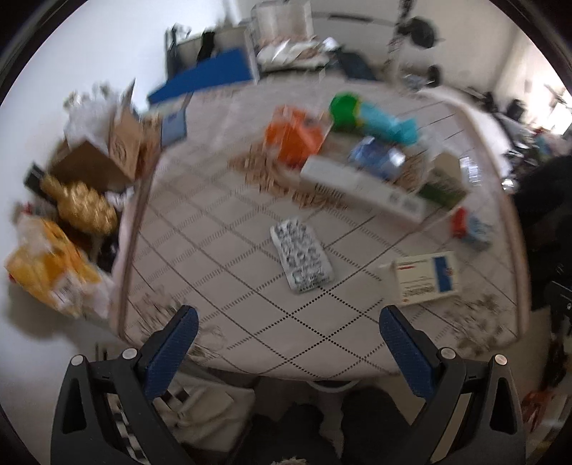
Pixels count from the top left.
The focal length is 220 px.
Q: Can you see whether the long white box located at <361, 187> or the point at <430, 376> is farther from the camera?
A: long white box located at <361, 187>
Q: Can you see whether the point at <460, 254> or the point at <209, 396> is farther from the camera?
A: point at <209, 396>
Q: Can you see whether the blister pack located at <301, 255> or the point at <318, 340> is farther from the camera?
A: blister pack located at <301, 255>
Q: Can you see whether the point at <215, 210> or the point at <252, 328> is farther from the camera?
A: point at <215, 210>
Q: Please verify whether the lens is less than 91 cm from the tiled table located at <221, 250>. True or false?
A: true
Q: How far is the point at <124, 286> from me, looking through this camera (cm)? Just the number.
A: 35.7
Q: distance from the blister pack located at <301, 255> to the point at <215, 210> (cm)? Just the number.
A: 18.9
